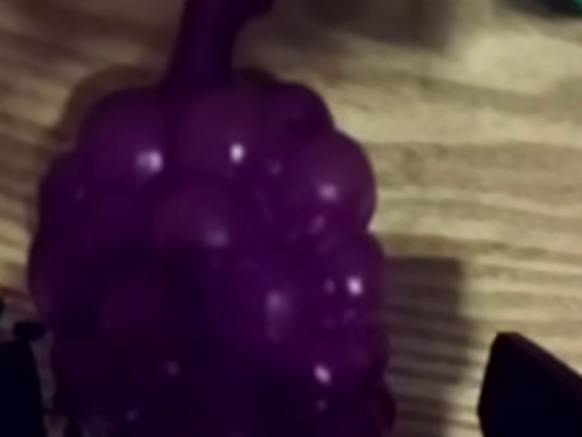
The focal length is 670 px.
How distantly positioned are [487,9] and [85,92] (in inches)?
3.60

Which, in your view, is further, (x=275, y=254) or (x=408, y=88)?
(x=408, y=88)

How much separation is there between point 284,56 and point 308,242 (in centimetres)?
5.2

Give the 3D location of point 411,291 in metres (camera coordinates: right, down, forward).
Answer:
(0.029, 0.018, 0.161)

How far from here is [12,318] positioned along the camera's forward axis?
145 millimetres

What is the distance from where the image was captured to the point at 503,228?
0.521ft

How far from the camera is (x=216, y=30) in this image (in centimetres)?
11.4

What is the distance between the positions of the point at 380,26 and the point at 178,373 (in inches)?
3.38

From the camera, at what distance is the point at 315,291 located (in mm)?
107

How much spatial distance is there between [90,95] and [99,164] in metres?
0.036

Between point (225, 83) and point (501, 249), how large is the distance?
0.084 m

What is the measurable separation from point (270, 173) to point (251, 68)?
0.043m

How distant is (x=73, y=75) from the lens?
0.444 feet

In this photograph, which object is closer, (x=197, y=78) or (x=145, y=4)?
(x=197, y=78)

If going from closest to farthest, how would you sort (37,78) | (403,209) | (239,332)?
(239,332) < (37,78) < (403,209)

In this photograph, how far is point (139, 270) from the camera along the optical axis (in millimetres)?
104

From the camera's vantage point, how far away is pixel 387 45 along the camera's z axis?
0.143 metres

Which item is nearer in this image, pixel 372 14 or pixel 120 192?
pixel 120 192

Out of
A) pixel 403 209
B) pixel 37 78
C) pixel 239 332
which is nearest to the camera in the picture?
pixel 239 332

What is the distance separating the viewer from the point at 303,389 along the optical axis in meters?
0.108

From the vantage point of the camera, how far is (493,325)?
0.166 m

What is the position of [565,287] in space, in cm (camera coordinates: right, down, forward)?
(7.3, 1.8, 16.5)

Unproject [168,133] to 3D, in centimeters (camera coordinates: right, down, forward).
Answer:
(-2.0, -1.4, 10.7)
